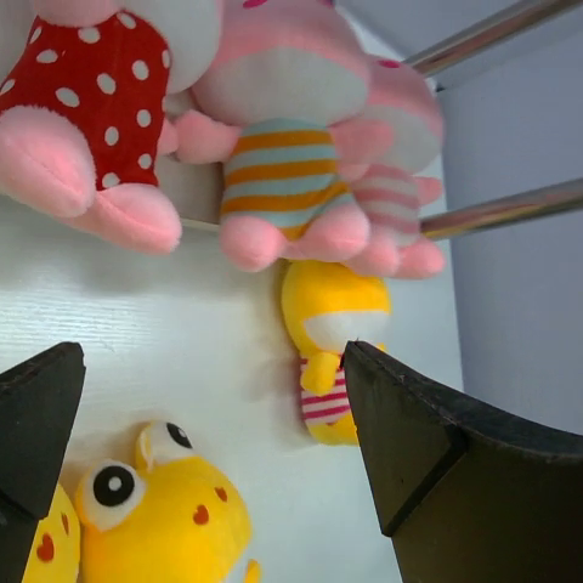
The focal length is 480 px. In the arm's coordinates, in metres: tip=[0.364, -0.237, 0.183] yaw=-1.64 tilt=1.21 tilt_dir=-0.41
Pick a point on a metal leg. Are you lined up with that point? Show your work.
Metal leg: pixel (467, 45)
Where the gripper would land if lowered straight down: (21, 369)
Error right in the image: about 0.300 m
Error up in the image: about 0.281 m
Image right, in the arm's axes = (cos(yaw), sin(yaw)) = (cos(-1.64), sin(-1.64)) = (-0.069, -0.998)
Image up, in the arm's axes = (-sin(yaw), cos(yaw)) = (0.998, -0.069)
Move = error right * image right + error up * image up = 0.300 * (-0.069, -0.998) + 0.281 * (0.998, -0.069) = (0.260, -0.319) m
New position = tip + move = (0.364, -0.237) + (0.260, -0.319) = (0.624, -0.556) m
Distance to move = sqrt(0.260^2 + (-0.319)^2) = 0.412 m
Lined up (within 0.02 m)? 0.412 >= 0.02, so no
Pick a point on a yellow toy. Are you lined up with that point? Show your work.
Yellow toy: pixel (168, 519)
Where the gripper would land if lowered straight down: (21, 369)
Error right in the image: about 0.064 m
Error up in the image: about -0.083 m
Image right, in the arm's axes = (cos(yaw), sin(yaw)) = (cos(-1.64), sin(-1.64)) = (-0.069, -0.998)
Image up, in the arm's axes = (-sin(yaw), cos(yaw)) = (0.998, -0.069)
Move = error right * image right + error up * image up = 0.064 * (-0.069, -0.998) + (-0.083) * (0.998, -0.069) = (-0.087, -0.058) m
New position = tip + move = (0.364, -0.237) + (-0.087, -0.058) = (0.277, -0.295) m
Distance to move = sqrt((-0.087)^2 + (-0.058)^2) = 0.105 m
Lined up (within 0.02 m)? 0.105 >= 0.02, so no
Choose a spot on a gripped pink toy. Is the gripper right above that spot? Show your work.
Gripped pink toy: pixel (281, 96)
Where the gripper would land if lowered straight down: (21, 369)
Error right in the image: about 0.091 m
Error up in the image: about 0.154 m
Image right, in the arm's axes = (cos(yaw), sin(yaw)) = (cos(-1.64), sin(-1.64)) = (-0.069, -0.998)
Image up, in the arm's axes = (-sin(yaw), cos(yaw)) = (0.998, -0.069)
Move = error right * image right + error up * image up = 0.091 * (-0.069, -0.998) + 0.154 * (0.998, -0.069) = (0.147, -0.101) m
New position = tip + move = (0.364, -0.237) + (0.147, -0.101) = (0.511, -0.338) m
Distance to move = sqrt(0.147^2 + (-0.101)^2) = 0.178 m
Lined up (within 0.02 m)? 0.178 >= 0.02, so no
